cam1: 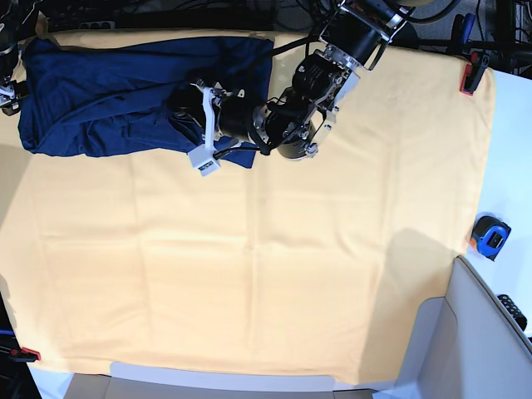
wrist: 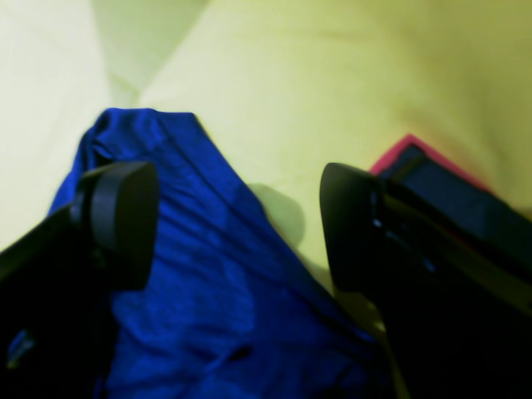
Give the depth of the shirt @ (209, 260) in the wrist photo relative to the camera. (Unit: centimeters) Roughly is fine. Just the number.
16
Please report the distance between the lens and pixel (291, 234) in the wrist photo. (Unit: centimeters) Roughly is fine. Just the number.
15
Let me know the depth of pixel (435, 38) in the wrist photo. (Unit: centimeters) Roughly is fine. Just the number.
14
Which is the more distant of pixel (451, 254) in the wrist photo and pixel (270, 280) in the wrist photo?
pixel (270, 280) in the wrist photo
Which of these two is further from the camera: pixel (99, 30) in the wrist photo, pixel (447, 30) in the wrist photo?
pixel (99, 30) in the wrist photo
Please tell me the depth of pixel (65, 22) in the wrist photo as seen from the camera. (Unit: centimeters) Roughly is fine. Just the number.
23
